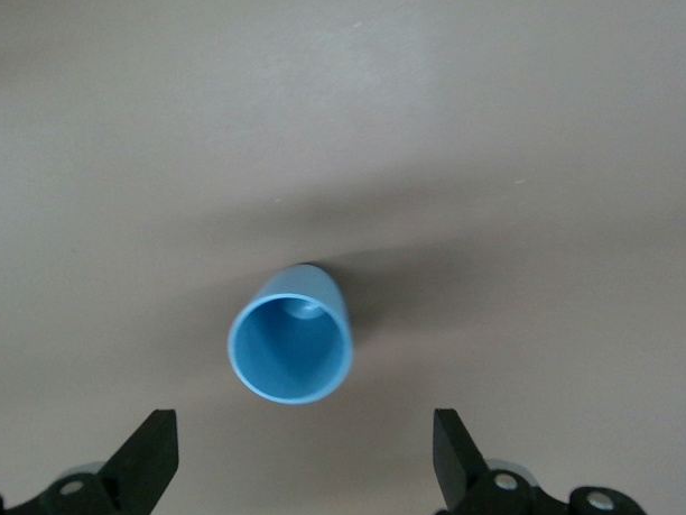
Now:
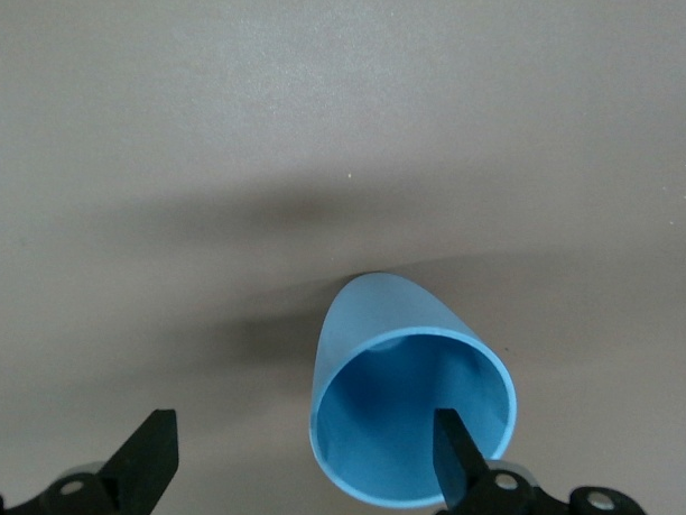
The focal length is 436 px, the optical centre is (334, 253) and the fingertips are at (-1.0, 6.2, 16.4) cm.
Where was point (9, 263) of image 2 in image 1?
[65, 264]
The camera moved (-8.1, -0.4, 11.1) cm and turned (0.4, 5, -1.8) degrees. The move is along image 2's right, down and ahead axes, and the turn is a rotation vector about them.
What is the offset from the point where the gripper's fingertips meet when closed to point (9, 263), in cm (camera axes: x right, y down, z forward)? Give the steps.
In image 1: (65, 264)
Lens distortion: small
Corrected for the turn = (65, 264) rotated by (-0.4, -5, 1.8) degrees = (9, 258)
Disparity in y = 258 − 263 = -5 px, too small to triangulate
Estimated depth ≈ 24.0 cm
Right of the camera ≈ -18.1 cm
Down from the camera ≈ 0.5 cm
Offset = (right, down, depth) − fingertips = (-18.1, 0.5, 24.0) − (-1.0, 6.2, 16.4) = (-17.1, -5.7, 7.6) cm
Would the fingertips close on that exact spot? no
